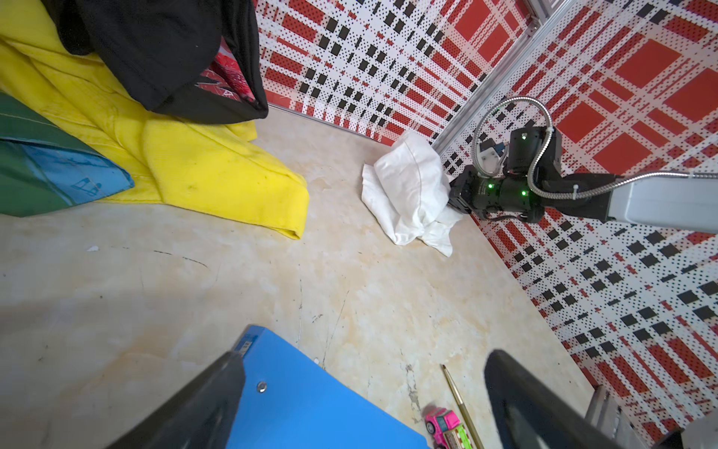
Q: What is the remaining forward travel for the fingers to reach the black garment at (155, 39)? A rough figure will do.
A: 8 inches
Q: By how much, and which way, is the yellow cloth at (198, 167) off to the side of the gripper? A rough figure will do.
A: Left: 7 inches
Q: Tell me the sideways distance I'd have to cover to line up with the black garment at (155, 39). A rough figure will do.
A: Left: 7 inches
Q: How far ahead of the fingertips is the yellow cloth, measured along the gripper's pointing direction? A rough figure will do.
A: 9 inches
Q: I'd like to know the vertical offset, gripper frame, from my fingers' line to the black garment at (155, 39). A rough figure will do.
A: Up: 5 inches
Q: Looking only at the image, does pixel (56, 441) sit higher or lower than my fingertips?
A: Lower
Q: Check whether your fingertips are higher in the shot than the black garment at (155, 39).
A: No
